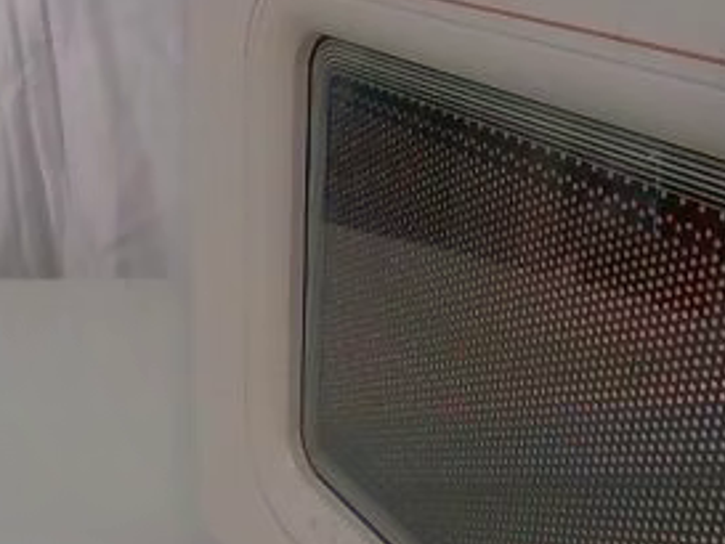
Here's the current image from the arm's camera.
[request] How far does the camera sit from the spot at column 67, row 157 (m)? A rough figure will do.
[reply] About 0.68 m.
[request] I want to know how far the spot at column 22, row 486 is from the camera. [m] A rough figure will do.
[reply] The depth is 0.43 m.
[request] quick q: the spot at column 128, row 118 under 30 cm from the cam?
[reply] no
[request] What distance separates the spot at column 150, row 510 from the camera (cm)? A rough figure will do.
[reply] Approximately 42 cm.
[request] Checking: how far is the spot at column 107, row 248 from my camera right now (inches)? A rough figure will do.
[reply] About 28 in.
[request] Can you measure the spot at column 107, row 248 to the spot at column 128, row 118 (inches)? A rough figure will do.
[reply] Looks like 4 in.
